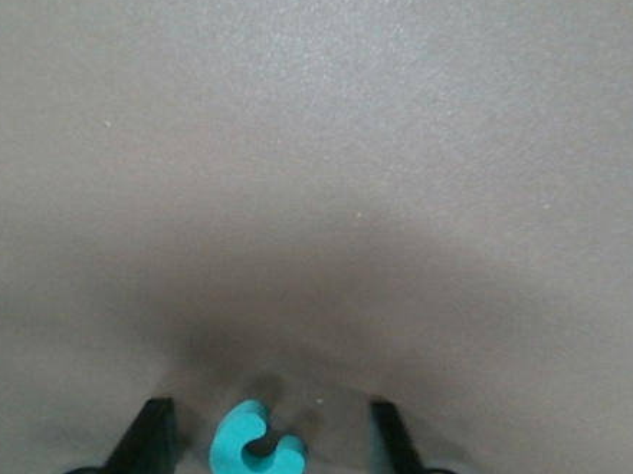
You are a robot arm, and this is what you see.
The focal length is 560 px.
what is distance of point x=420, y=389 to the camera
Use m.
0.153 metres
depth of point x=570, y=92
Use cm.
14.1 centimetres
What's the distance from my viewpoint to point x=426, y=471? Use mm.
117 millimetres
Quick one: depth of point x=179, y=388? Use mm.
154 millimetres
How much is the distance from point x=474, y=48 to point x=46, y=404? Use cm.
15.0 centimetres
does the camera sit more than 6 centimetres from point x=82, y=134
yes
